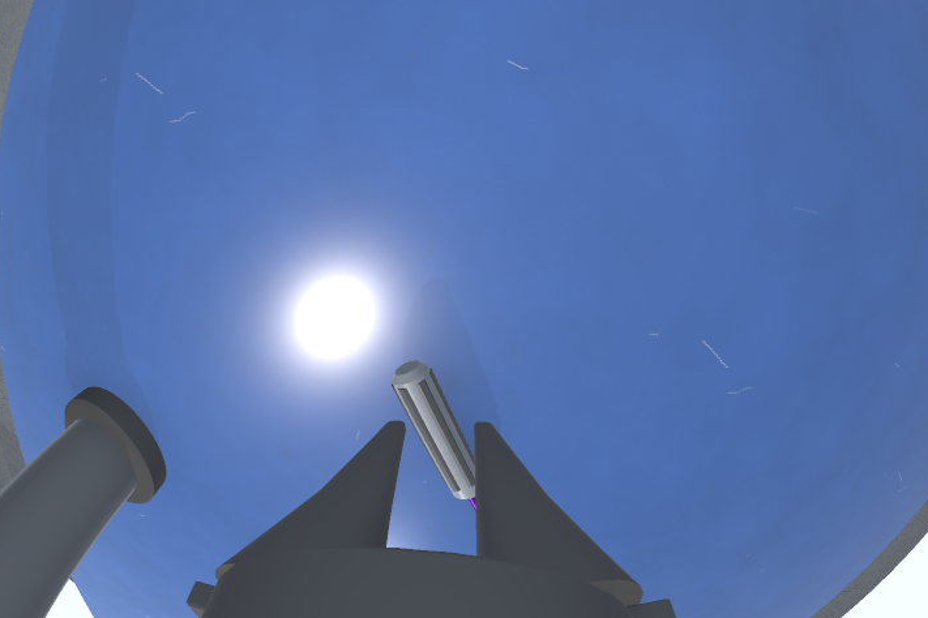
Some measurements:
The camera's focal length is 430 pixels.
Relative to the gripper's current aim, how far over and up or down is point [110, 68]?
17.7 centimetres left and 14.1 centimetres up.

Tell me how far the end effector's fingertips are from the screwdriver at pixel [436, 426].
~6.7 centimetres.

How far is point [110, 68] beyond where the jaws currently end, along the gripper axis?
~7.9 centimetres.

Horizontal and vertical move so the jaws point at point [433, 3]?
0.5 centimetres left and 13.6 centimetres up.

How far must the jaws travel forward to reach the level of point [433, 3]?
~7.4 centimetres.

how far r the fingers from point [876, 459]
~36.2 centimetres.

